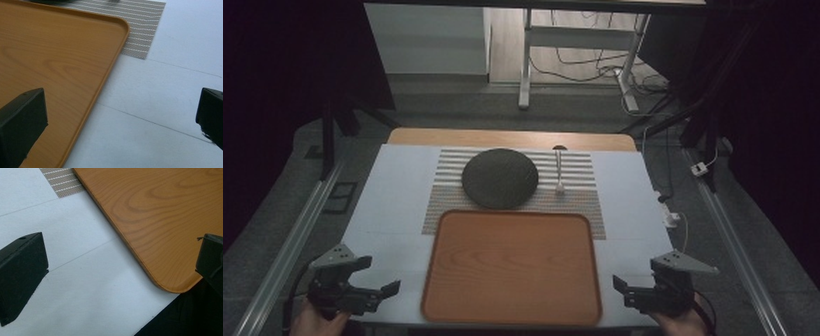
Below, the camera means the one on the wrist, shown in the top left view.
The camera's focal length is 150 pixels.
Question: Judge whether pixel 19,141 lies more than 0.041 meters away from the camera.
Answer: Yes.

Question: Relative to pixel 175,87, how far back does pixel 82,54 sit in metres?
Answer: About 0.04 meters.

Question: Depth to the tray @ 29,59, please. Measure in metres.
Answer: About 0.25 meters.

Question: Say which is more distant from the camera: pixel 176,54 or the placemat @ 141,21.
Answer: The placemat @ 141,21.

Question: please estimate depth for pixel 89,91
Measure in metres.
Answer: About 0.20 meters.

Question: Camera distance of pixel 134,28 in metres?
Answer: About 0.27 meters.

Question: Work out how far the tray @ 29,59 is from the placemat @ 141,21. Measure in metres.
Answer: About 0.21 meters.

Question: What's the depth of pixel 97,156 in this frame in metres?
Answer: About 0.17 meters.

